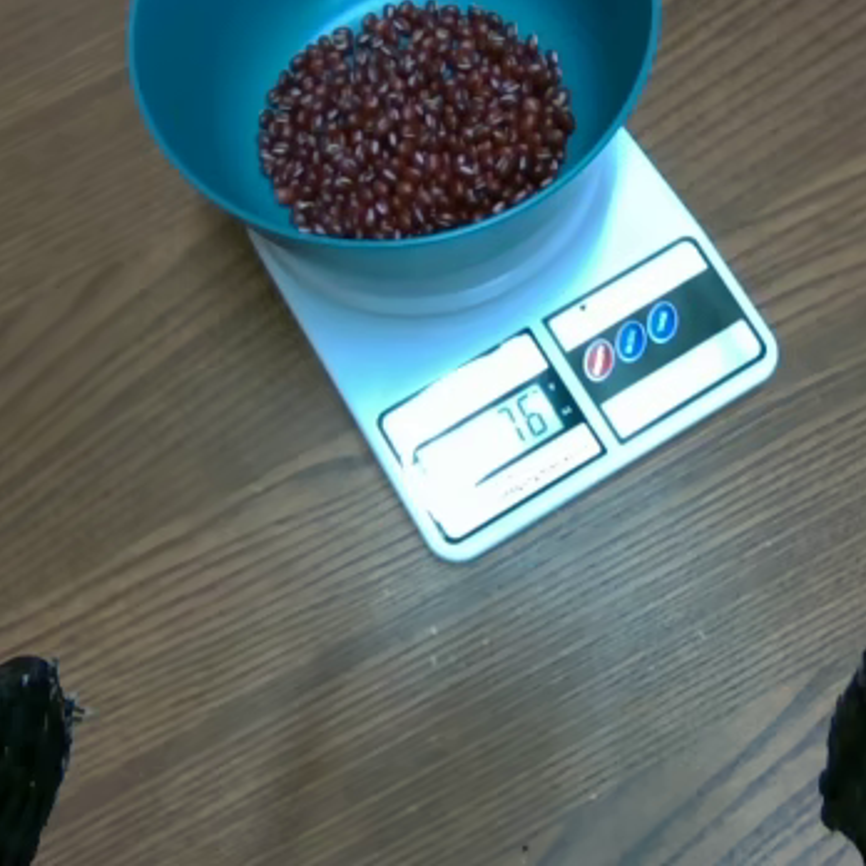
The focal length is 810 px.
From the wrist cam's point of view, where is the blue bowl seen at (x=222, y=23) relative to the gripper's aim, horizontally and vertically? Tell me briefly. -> Slide 0.086 m to the left and 0.073 m up.
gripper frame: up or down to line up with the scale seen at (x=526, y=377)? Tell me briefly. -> Move down.
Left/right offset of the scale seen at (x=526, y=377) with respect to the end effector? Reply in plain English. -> 0.025 m to the right to line up with the scale.
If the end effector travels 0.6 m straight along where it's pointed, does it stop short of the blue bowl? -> No.
